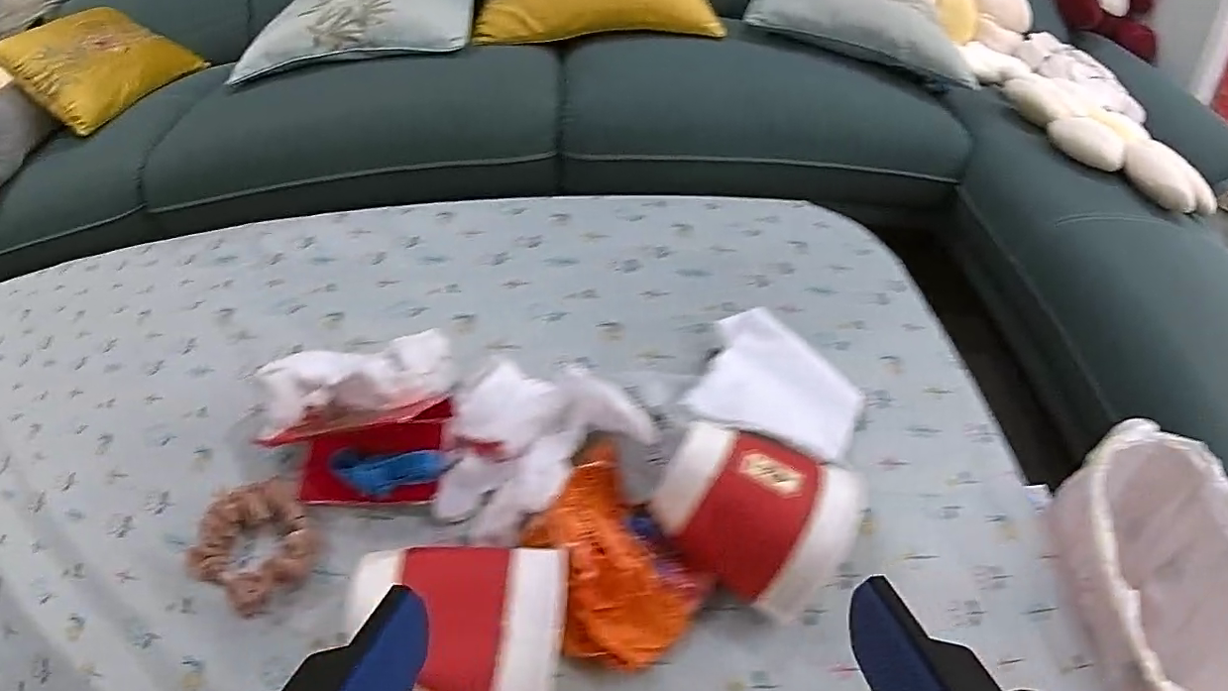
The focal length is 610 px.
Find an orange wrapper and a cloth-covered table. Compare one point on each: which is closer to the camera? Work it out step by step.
Orange wrapper: pixel (623, 597), depth ≈ 26.3 cm
Cloth-covered table: pixel (138, 389), depth ≈ 33.0 cm
Depths: 26.3 < 33.0
Answer: orange wrapper
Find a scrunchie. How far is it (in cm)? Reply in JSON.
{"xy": [252, 557], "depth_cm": 27.1}
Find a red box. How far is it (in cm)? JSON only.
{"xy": [324, 472], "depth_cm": 30.6}
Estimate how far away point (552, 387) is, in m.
0.332
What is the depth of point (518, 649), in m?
0.225
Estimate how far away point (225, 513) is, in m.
0.269
